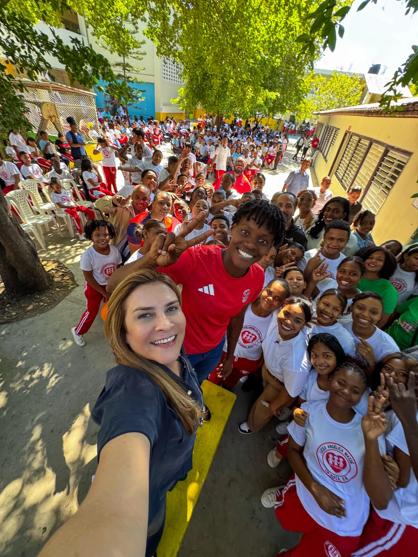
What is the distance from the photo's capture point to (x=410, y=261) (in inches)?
112

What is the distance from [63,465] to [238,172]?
6295mm

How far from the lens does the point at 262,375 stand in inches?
107

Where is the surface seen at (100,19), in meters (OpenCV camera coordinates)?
(-2.51, -5.98, 5.40)

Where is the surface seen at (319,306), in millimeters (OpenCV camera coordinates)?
(1060, 273, 2250)

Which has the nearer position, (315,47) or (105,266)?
(315,47)

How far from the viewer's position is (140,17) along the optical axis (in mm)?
5633

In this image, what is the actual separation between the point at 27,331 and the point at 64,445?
1779 mm

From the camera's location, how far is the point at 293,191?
5.77 metres

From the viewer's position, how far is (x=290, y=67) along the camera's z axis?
48.7 ft

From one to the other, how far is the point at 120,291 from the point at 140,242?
175 centimetres

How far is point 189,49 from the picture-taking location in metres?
6.32

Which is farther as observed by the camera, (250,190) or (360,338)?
(250,190)

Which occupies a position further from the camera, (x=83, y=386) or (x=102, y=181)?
(x=102, y=181)

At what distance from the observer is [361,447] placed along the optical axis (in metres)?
1.60

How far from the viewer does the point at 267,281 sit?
9.04 ft

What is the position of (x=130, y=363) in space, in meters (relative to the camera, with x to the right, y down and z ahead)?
(-0.36, 0.39, 1.07)

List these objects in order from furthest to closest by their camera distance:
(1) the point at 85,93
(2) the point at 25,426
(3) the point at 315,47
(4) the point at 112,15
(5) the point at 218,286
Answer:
(1) the point at 85,93 → (4) the point at 112,15 → (2) the point at 25,426 → (3) the point at 315,47 → (5) the point at 218,286

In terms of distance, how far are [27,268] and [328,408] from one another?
4.30 meters

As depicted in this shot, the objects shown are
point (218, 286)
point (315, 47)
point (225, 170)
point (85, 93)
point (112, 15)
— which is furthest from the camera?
point (85, 93)

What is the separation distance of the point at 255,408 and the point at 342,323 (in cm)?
124

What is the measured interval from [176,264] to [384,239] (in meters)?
5.87

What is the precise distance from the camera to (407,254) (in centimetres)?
291
